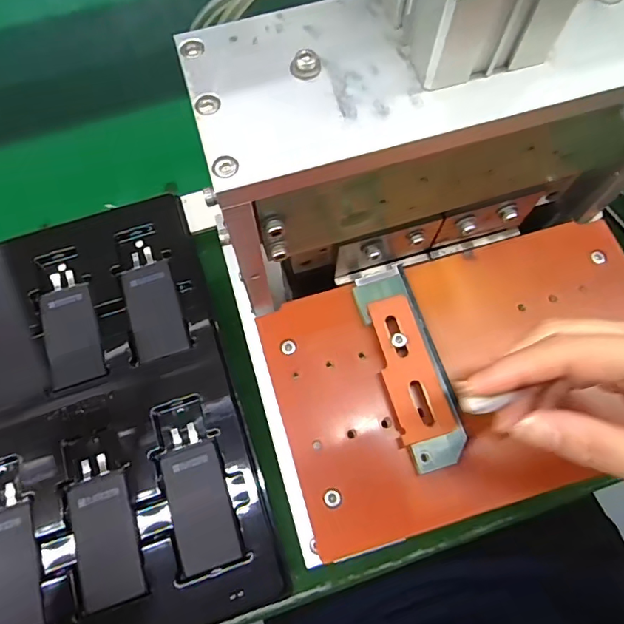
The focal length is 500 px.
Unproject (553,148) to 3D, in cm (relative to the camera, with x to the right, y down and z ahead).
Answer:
(11.1, -7.6, 23.2)

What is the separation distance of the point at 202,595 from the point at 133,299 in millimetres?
226

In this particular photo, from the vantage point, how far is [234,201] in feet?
0.598

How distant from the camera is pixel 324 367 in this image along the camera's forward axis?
11.69 inches

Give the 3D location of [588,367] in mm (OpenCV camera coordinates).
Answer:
(106, 21, 199)

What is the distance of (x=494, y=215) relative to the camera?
11.34 inches

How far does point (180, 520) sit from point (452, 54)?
0.340 meters

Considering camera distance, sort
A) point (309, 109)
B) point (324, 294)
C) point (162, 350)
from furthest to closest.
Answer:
1. point (162, 350)
2. point (324, 294)
3. point (309, 109)

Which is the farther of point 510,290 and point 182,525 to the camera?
point 182,525

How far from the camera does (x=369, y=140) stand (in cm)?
18.8

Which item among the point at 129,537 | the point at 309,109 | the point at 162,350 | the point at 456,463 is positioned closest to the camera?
the point at 309,109

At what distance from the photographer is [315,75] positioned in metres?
0.192

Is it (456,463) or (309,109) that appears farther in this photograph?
(456,463)

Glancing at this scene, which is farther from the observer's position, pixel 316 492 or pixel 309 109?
pixel 316 492

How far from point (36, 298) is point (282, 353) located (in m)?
0.252

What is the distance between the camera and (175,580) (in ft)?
1.162

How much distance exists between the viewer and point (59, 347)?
0.406 m

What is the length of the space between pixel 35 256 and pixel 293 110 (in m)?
0.343

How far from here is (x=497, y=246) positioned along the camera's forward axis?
1.027 feet

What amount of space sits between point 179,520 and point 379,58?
0.327m

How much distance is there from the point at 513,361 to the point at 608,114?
11.6 cm

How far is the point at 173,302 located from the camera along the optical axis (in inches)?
16.52

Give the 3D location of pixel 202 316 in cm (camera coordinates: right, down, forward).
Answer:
(-9.1, 0.3, 41.5)
